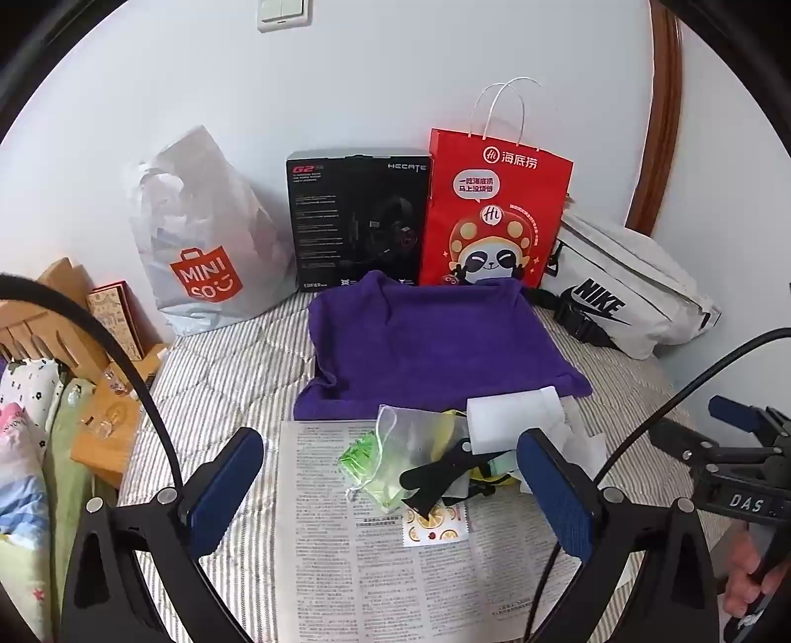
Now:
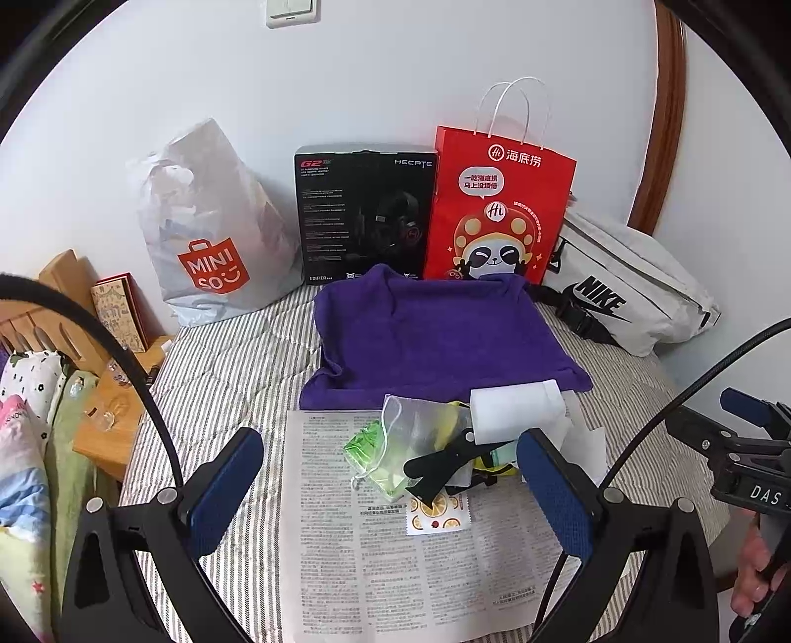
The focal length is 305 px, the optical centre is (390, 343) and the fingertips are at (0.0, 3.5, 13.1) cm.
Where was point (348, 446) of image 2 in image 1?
[343, 457]
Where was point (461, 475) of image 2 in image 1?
[458, 486]
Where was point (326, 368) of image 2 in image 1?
[320, 378]
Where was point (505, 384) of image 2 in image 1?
[503, 392]
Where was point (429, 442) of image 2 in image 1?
[425, 453]
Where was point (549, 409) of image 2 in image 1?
[547, 416]
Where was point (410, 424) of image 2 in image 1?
[406, 435]
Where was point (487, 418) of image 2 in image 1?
[484, 427]
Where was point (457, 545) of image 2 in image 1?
[455, 556]
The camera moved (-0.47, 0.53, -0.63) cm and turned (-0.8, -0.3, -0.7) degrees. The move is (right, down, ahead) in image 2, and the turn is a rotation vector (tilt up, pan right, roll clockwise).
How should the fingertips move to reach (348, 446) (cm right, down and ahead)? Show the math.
Same point in image 1: (343, 457)
Lens distortion: small
Corrected for the turn = (343, 457) rotated by (0.8, 0.3, 0.7) degrees = (344, 452)
Shift in y = 452 - 446 = 6 px, too small to triangulate
Depth by eye: about 29.1 cm
Right of the camera: about -4.2 cm
Down from the camera: about 10.3 cm
Offset = (right, down, depth) - fingertips = (-4.2, 10.3, 29.1) - (0.0, 3.5, 13.1) = (-4.2, 6.8, 16.0) cm
Between the fingers? no
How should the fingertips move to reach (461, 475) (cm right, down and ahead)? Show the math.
Same point in image 1: (458, 486)
Lens distortion: too large to triangulate
Depth by eye: about 27.6 cm
Right of the camera: about 7.1 cm
Down from the camera: about 13.1 cm
Offset = (right, down, depth) - fingertips = (7.1, 13.1, 27.6) - (0.0, 3.5, 13.1) = (7.1, 9.6, 14.5) cm
Between the fingers? no
